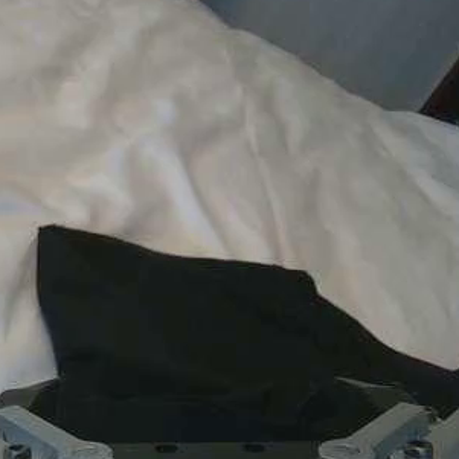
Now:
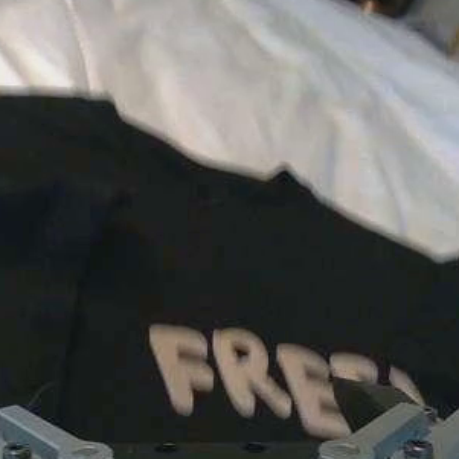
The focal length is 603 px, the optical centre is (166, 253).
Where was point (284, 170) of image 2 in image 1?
out of view
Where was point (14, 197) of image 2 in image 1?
[234, 401]
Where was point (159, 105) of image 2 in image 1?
[343, 272]
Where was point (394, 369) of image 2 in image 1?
out of view
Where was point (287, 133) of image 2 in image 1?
out of view
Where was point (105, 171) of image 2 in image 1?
[307, 362]
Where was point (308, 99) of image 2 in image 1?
out of view
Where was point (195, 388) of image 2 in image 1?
out of view
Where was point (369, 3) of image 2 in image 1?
out of view
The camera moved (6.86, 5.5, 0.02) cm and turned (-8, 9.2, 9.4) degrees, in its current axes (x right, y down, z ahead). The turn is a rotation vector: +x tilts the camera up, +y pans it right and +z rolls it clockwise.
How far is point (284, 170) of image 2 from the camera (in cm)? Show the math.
Match in image 1: out of view, so can't triangulate
Depth by eye ≈ 50.4 cm
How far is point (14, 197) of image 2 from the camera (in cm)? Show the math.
Match in image 1: (234, 401)
Lens distortion: small
With the camera's turn undone = (234, 401) rotated by (8, -9.2, -9.4) degrees = (152, 309)
Parallax in x = 152 - 14 = 138 px
Pixels from centre = 152 - 166 = -14 px
Depth = (focal length * move right - pixels from centre * move ahead) / parallax = (603 * 6.86 - (-14) * 0.02) / 138 = (4136.58 - (-0.28)) / 138 = 4136.86 / 138 = 30.0 cm
